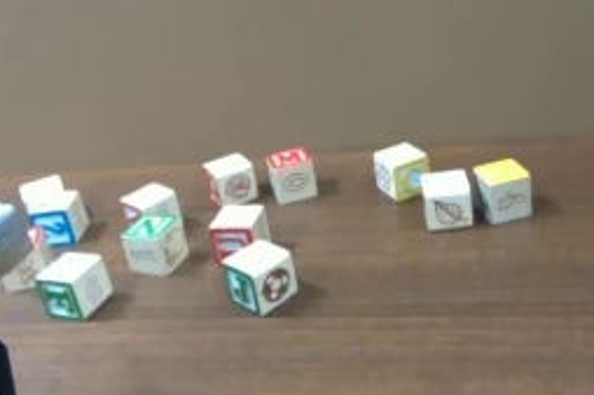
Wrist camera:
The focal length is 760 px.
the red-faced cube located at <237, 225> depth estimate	489 millimeters
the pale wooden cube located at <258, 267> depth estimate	442 millimeters
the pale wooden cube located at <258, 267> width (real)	41 millimeters
